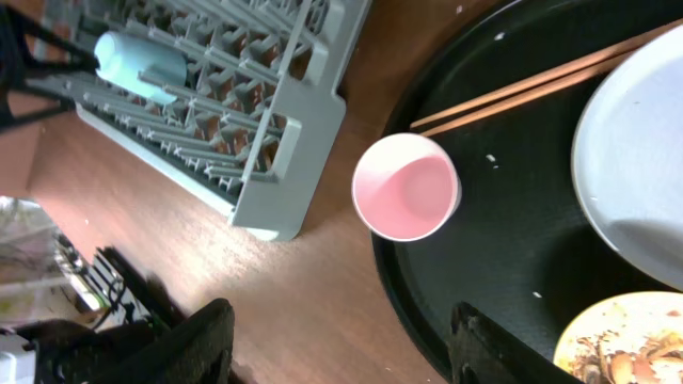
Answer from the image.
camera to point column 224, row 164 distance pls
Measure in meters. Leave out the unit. 0.437
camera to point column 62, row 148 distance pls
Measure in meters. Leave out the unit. 0.693
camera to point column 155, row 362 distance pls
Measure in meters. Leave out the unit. 0.061
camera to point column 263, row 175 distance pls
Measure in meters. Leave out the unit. 0.323
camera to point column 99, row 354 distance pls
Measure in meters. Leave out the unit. 0.387
